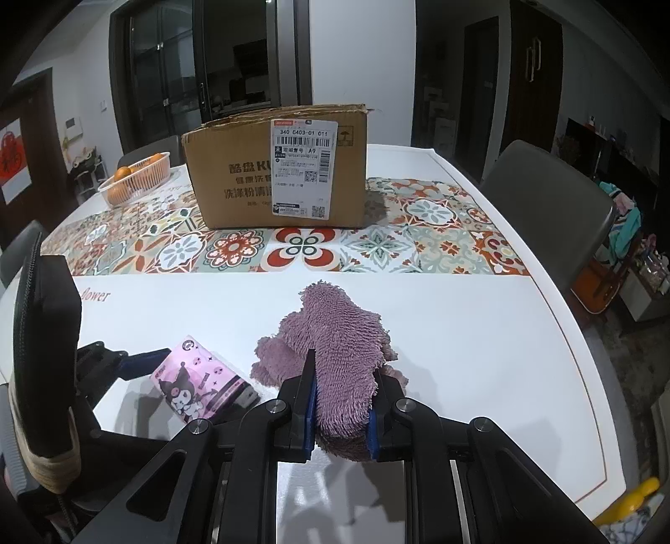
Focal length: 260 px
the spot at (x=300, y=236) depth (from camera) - 32cm
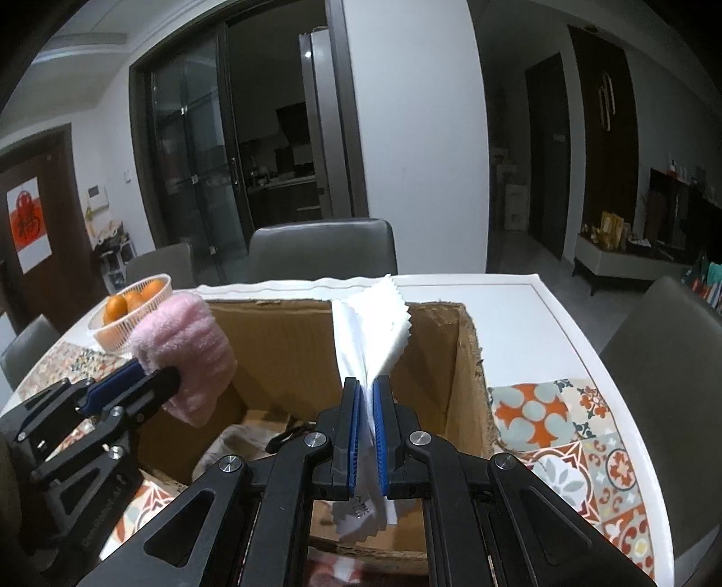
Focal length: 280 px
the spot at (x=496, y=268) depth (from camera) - 215cm
